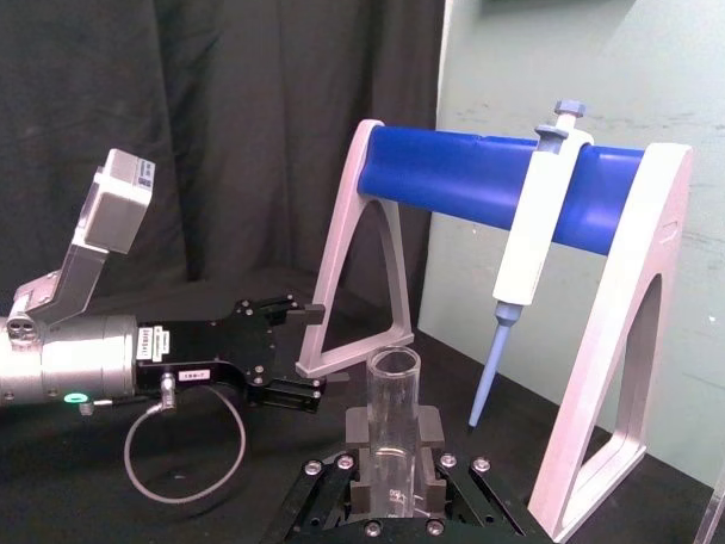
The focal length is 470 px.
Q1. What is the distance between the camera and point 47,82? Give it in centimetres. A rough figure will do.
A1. 58

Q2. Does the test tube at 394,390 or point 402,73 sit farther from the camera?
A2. point 402,73

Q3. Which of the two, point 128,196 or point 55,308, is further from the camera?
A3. point 55,308

